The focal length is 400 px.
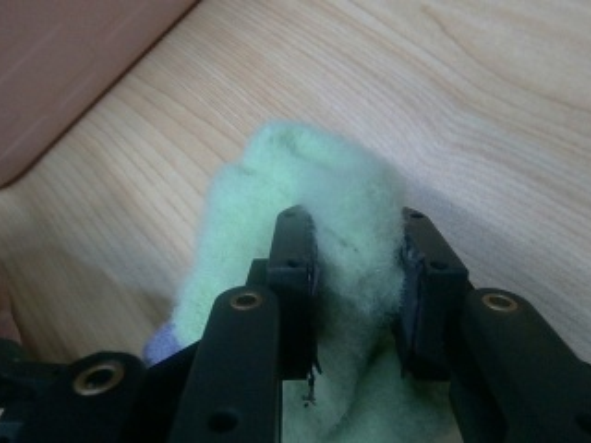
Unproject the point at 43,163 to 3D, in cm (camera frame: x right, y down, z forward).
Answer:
(-13.0, -3.0, 21.0)

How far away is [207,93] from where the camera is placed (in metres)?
0.192

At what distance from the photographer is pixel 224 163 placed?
6.78 inches

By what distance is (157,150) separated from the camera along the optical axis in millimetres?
188

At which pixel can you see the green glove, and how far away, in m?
(335, 185), 0.089 m

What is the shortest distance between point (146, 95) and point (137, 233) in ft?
0.252

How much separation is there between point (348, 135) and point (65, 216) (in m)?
0.136

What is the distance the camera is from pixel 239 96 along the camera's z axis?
18.4cm

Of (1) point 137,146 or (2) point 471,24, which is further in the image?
(1) point 137,146

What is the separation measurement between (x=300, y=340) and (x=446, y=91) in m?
0.119

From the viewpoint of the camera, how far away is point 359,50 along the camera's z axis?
0.172 meters

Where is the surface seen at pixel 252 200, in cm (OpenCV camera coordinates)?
(-1.0, -0.5, 9.3)

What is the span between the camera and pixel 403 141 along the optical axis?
14.9 centimetres

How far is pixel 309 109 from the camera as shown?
169mm

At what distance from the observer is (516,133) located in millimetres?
136

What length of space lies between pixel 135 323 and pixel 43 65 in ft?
0.410

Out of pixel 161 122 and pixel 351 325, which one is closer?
pixel 351 325

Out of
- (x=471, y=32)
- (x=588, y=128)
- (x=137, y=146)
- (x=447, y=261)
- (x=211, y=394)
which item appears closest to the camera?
(x=211, y=394)
